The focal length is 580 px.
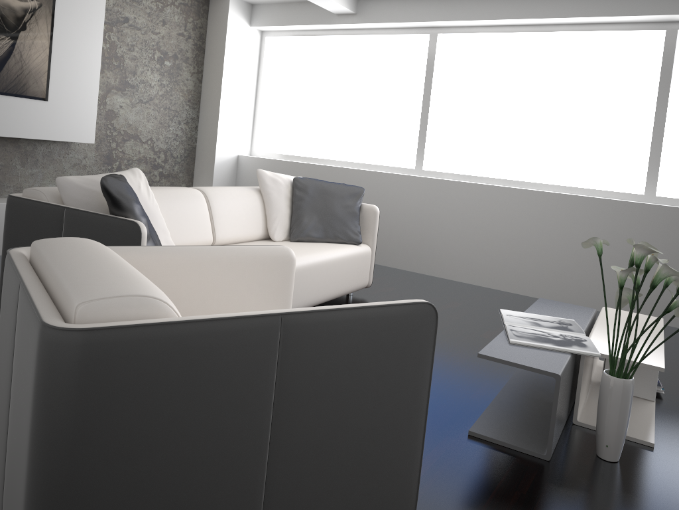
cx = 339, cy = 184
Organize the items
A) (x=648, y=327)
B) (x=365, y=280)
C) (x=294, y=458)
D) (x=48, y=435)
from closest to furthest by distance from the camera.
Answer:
(x=48, y=435) → (x=294, y=458) → (x=648, y=327) → (x=365, y=280)

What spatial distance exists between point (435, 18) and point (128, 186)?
3612mm

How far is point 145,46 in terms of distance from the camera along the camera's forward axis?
5528mm

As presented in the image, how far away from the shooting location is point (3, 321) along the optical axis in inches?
57.6

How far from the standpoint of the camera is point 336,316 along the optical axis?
1307 mm

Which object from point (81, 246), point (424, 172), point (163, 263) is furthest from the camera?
point (424, 172)

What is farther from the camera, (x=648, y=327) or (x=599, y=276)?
(x=599, y=276)

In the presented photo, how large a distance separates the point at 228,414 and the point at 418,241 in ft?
13.9

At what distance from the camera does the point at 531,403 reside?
253 cm

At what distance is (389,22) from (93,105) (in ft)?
8.94

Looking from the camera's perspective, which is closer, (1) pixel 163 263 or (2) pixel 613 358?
(1) pixel 163 263

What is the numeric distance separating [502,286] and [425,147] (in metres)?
1.46

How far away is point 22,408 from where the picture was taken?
3.63 feet

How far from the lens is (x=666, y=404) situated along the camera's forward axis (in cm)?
273

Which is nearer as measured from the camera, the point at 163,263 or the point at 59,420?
the point at 59,420

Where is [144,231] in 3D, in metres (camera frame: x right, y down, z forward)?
(-0.76, 0.18, 2.28)

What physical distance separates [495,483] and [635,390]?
1.23 meters

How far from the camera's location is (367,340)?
136 centimetres

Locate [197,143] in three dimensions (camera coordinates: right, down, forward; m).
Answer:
(-1.51, -0.44, 6.23)

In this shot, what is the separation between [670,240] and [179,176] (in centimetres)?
450

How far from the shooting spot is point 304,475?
4.25 ft

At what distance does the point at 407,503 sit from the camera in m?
1.50

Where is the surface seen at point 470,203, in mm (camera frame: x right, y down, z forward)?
(1133, 162, 5052)
